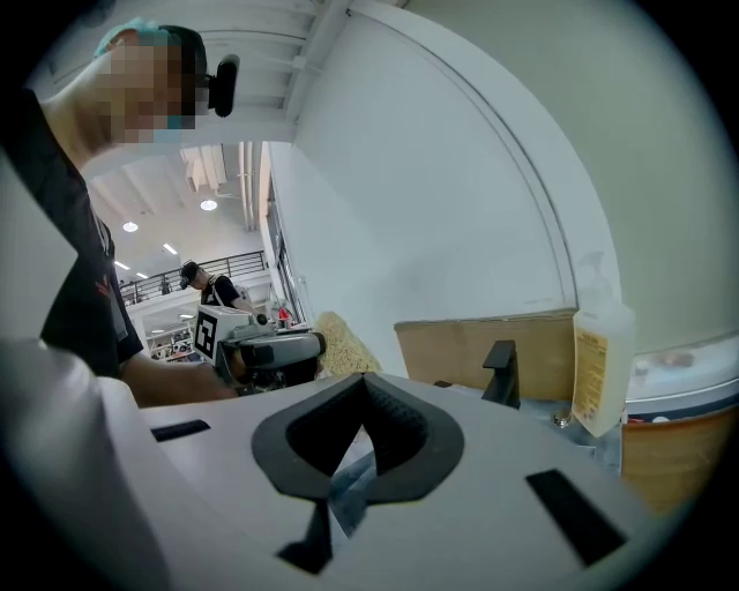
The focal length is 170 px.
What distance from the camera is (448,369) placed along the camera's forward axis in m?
0.519

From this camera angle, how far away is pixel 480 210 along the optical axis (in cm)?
36.6

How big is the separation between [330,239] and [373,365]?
1.018m

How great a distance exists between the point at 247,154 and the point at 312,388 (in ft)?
17.299

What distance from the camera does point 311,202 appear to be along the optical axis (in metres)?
1.222

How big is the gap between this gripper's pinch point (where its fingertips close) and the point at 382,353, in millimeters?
821

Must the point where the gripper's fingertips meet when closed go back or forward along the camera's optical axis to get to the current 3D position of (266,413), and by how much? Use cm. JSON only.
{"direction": "back", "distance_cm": 5.5}

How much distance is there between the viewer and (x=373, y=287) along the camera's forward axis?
0.813 metres

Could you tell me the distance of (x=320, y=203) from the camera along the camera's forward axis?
109.5cm

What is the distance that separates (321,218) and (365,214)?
1.706ft

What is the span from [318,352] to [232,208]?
728.8 cm

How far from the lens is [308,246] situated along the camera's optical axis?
4.792ft

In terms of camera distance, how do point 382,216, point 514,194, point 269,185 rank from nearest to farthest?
point 514,194 < point 382,216 < point 269,185

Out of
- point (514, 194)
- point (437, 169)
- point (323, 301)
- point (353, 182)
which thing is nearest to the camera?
point (514, 194)

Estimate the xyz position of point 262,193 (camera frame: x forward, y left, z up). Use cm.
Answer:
(434.8, 313.2, 287.7)

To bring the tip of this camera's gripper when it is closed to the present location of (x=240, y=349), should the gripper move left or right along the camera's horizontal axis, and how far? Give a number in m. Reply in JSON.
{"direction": "left", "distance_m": 0.136}

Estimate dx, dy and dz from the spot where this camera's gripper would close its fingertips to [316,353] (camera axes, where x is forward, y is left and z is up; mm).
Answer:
(58, 44, -11)

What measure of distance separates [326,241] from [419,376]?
0.973m

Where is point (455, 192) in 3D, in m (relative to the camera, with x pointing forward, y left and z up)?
(0.405, -0.236, 0.263)

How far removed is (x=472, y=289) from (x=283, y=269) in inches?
195.73

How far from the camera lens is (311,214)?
1270 millimetres

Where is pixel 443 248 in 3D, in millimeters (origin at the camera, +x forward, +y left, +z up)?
(478, -222, 120)

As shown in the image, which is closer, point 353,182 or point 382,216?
point 382,216

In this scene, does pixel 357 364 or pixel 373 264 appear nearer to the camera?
pixel 357 364

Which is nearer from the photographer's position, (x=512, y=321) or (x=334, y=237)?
(x=512, y=321)

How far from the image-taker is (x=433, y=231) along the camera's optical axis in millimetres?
493

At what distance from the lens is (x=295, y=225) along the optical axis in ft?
5.641
